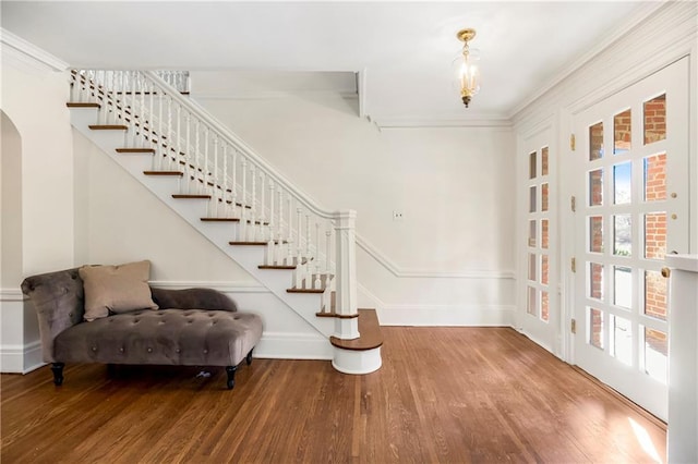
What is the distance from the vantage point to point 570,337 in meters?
2.66

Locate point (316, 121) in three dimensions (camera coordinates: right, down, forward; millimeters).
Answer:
(-385, -1326, 3756)

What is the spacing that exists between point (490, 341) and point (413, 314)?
858 millimetres

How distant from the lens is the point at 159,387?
227 centimetres

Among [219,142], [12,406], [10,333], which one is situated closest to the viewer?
[12,406]

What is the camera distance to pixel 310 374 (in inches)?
97.1

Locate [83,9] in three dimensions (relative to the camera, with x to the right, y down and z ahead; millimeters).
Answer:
(-1683, -1413, 1986)

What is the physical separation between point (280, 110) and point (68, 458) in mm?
3457

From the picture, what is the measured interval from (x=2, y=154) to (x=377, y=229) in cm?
343

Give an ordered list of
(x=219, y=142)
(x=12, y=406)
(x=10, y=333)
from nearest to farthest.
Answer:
1. (x=12, y=406)
2. (x=10, y=333)
3. (x=219, y=142)

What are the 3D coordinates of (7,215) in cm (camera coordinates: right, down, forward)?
(-273, -14, 250)

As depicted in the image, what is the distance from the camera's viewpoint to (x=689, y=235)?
1.70m

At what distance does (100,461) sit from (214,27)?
2.62m

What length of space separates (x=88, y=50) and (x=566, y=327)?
455 cm

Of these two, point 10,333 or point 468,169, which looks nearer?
point 10,333

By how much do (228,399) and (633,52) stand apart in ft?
11.6

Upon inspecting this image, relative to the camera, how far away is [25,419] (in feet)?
6.13

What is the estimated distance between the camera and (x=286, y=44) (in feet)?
7.69

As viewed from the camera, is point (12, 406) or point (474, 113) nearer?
point (12, 406)

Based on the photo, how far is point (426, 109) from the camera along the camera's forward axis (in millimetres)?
3584

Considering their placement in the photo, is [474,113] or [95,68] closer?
[95,68]

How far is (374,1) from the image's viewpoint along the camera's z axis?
1.86 metres

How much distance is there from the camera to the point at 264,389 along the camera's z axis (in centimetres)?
223
